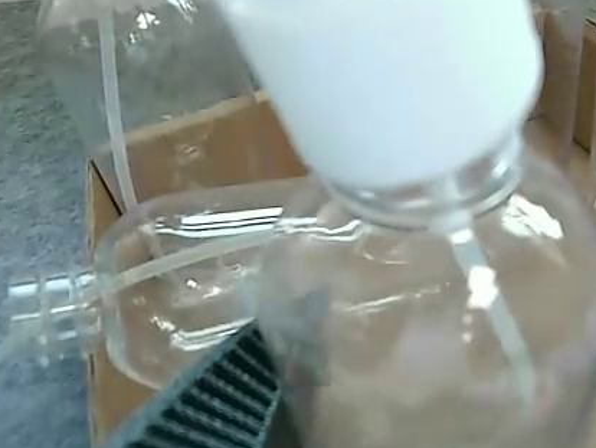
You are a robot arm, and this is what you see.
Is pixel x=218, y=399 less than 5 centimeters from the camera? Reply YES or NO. NO.
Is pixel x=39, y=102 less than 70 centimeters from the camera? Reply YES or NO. YES.
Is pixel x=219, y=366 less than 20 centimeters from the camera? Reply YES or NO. YES.
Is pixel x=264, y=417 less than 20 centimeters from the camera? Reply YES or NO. YES.
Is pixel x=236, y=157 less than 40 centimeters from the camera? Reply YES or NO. YES.
